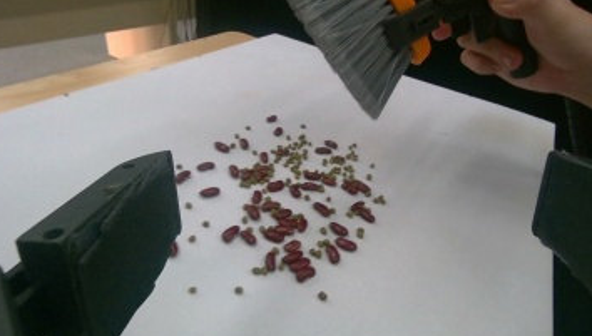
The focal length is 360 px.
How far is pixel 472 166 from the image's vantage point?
1.267 ft

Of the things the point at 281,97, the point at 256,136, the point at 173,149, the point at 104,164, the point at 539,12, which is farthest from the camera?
the point at 281,97

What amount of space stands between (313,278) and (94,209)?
20.1cm

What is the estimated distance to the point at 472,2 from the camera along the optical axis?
0.836 ft

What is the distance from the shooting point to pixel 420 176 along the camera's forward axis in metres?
0.361

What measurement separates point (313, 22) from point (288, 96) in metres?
0.227

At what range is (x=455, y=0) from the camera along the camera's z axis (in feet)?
0.838

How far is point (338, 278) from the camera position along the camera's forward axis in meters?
0.250

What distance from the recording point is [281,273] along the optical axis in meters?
0.249

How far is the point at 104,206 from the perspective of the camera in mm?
66

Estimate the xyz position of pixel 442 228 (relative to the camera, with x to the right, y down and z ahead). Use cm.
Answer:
(12.4, 5.1, 30.2)

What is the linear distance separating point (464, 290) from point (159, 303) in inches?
7.95

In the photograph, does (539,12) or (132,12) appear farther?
(132,12)

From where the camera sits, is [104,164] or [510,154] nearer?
[104,164]

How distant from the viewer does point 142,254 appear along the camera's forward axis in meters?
0.075

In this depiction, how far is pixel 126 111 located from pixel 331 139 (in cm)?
22.5

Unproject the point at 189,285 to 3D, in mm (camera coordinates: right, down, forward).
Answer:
(-66, 74, 235)

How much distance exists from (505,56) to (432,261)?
7.32 inches

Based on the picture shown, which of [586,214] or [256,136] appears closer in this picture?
[586,214]

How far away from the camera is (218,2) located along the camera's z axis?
1.447 m

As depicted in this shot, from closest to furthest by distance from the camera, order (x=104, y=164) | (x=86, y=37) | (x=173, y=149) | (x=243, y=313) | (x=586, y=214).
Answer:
(x=586, y=214) < (x=243, y=313) < (x=104, y=164) < (x=173, y=149) < (x=86, y=37)

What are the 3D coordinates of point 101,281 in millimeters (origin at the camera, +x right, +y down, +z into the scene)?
(-33, 19, 63)

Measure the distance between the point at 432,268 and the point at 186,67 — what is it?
42.0 cm
